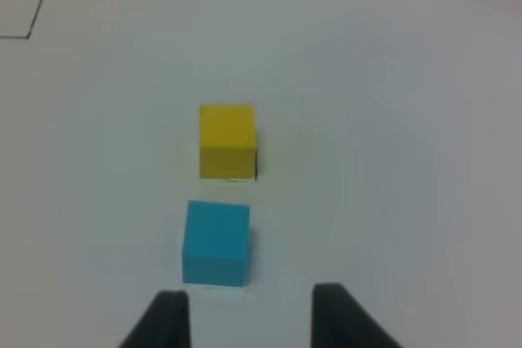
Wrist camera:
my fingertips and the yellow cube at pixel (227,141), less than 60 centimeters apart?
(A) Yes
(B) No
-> A
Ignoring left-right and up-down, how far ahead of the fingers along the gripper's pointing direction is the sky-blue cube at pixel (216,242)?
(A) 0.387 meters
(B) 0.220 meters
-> B
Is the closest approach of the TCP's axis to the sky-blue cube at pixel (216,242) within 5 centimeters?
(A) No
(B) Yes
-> A
